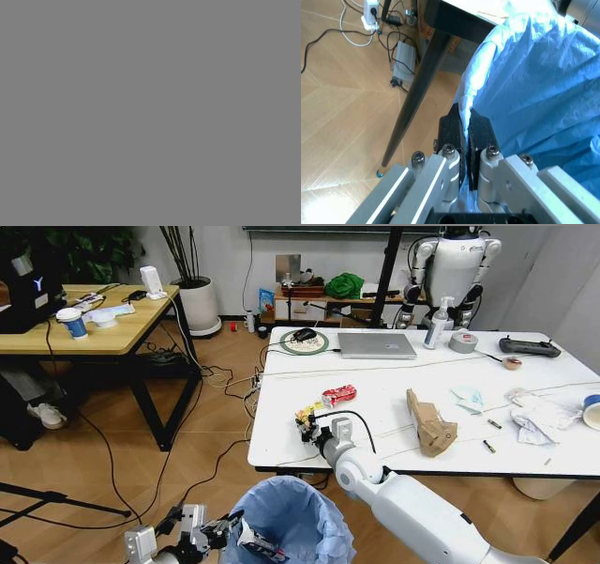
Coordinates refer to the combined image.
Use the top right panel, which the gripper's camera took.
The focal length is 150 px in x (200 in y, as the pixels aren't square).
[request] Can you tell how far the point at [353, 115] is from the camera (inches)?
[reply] 31.9
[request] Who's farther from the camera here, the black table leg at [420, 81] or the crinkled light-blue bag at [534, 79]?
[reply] black table leg
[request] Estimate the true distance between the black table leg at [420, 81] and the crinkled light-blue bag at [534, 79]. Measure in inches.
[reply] 11.5
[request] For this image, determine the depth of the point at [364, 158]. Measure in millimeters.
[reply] 762
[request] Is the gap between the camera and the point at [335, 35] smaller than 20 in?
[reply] no
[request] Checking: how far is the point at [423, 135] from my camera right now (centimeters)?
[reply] 96.5
